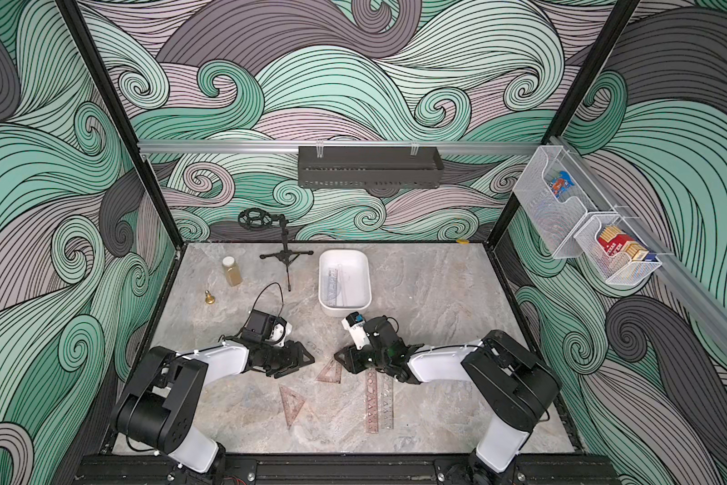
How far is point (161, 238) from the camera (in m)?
1.17
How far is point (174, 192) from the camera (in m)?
1.11
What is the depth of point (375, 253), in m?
1.21
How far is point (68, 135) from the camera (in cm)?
74.2
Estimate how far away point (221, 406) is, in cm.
85.5
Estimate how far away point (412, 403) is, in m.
0.86
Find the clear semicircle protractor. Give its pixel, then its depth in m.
(333, 285), 1.107 m
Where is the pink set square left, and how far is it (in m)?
(293, 403), 0.856 m
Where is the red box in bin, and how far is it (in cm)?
(615, 242), 66.6 cm
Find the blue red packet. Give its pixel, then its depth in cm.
(560, 184), 85.3 cm
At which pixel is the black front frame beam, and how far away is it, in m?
(80, 469), 0.763 m
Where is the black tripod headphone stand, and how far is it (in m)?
(257, 219), 0.970 m
